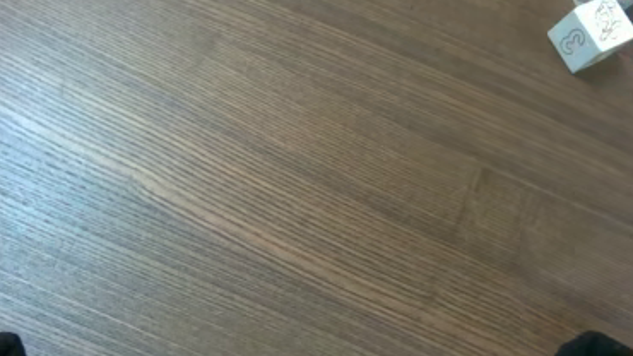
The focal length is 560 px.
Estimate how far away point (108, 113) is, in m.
0.288
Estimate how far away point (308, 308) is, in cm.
27.4
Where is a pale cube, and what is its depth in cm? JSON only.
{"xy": [592, 33], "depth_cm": 31.5}
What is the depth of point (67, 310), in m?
0.257
